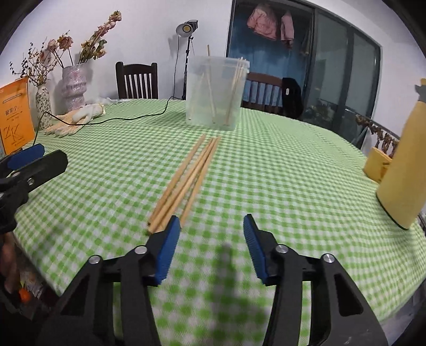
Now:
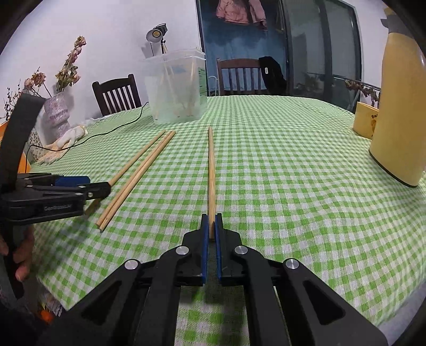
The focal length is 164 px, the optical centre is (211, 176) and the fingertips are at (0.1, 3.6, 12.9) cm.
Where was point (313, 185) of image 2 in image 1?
[332, 217]
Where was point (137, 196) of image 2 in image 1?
[195, 204]
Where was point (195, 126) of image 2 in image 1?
[232, 137]
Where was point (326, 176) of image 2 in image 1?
[342, 210]
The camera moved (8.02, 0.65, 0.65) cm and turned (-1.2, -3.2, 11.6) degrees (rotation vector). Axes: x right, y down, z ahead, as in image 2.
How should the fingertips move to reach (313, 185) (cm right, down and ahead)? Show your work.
Match in image 1: (332, 217)
Lens distortion: too large to triangulate
Depth by eye: about 15.5 cm
Right of the camera: about 11.2 cm
Down from the camera: about 1.0 cm
From the fingertips = (right, down, depth) - fingertips = (11.2, 1.0, 15.5) - (0.1, 3.6, 12.9) = (11.1, -2.6, 2.6) cm
Between the fingers? no
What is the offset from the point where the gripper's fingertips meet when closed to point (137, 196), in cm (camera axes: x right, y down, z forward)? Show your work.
Match in image 1: (195, 204)
Lens distortion: too large to triangulate
Depth by eye: about 17.1 cm
Right of the camera: about -8.3 cm
Down from the camera: about 2.2 cm
From the fingertips = (right, down, depth) - fingertips = (-8.3, 2.2, 17.1) - (0.1, 3.6, 12.9) = (-8.4, -1.4, 4.2) cm
Between the fingers? no
